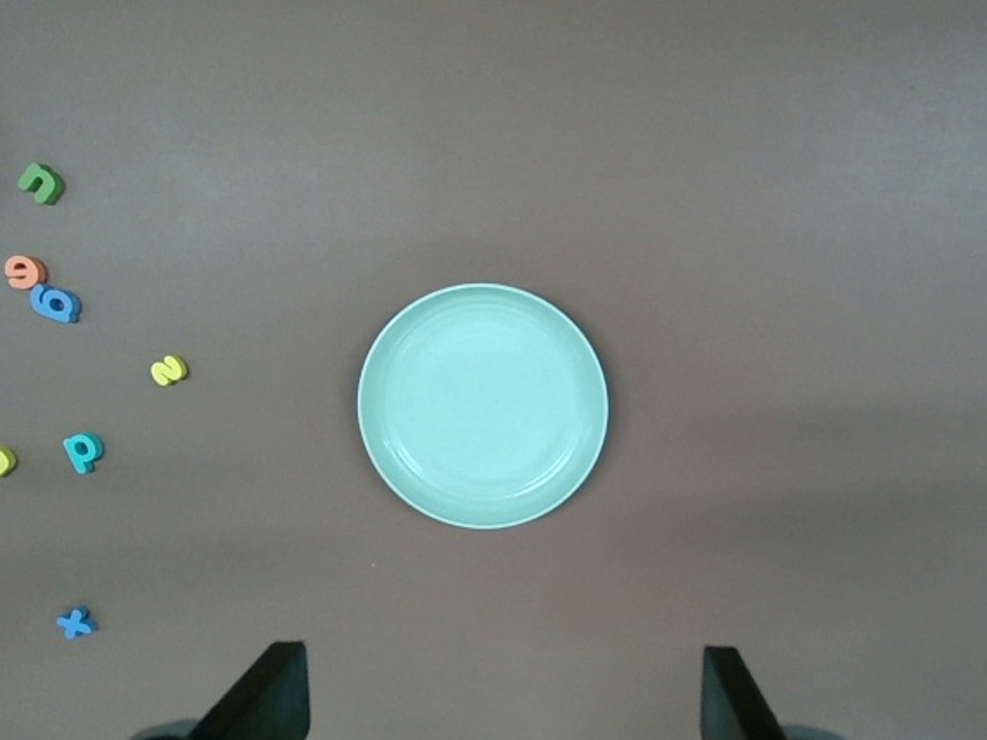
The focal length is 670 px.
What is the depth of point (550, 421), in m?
0.554
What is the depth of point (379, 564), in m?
0.588
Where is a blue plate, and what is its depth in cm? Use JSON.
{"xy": [484, 398], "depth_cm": 55.0}
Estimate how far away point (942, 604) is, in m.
0.599
